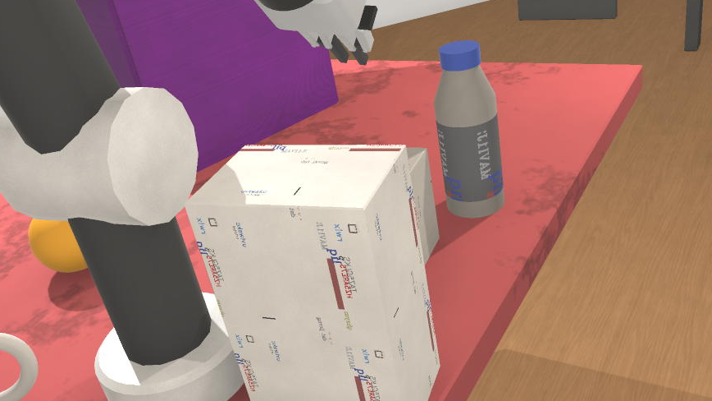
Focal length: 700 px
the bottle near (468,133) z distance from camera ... 21 inches.
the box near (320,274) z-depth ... 13 inches.
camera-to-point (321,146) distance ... 15 inches.
